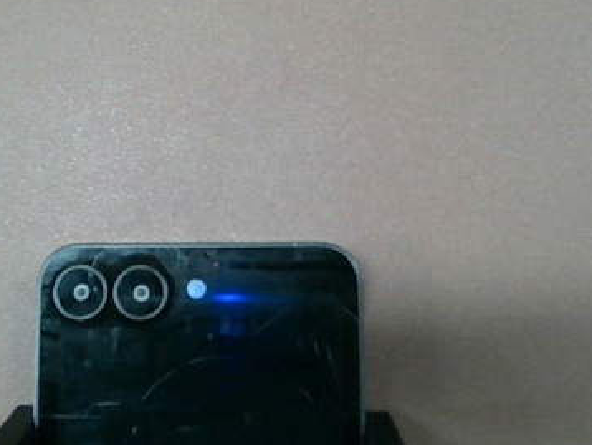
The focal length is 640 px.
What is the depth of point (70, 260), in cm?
14.5
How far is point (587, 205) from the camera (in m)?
0.154
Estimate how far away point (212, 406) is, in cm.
14.1
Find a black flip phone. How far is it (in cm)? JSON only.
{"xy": [200, 407], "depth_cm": 14.1}
